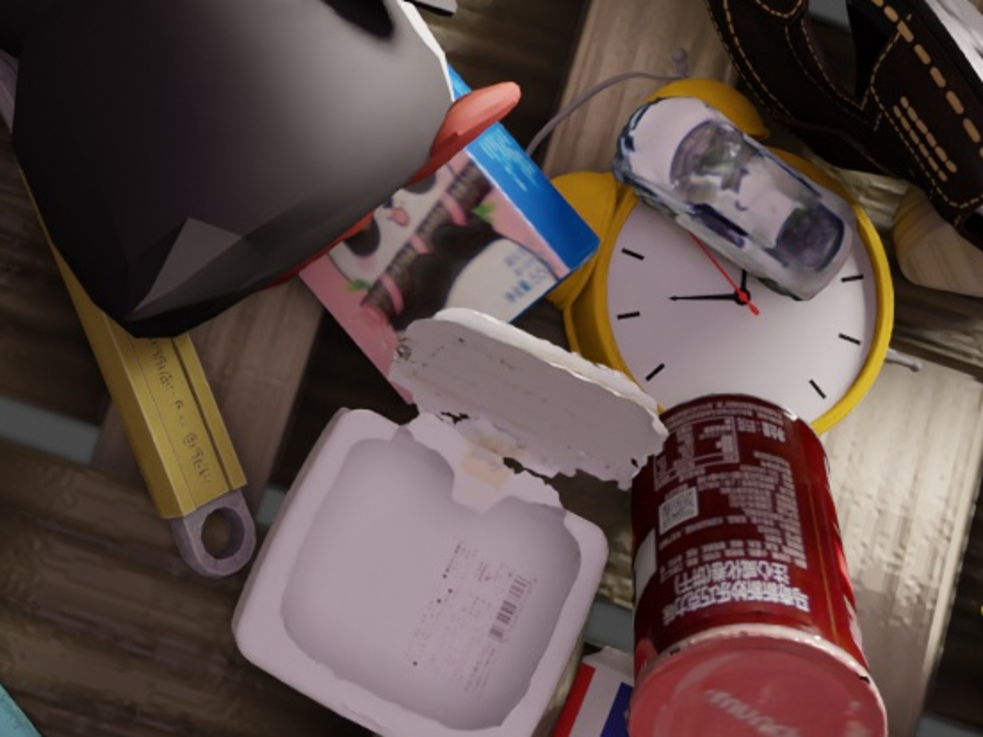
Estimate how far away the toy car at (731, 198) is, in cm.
55.4
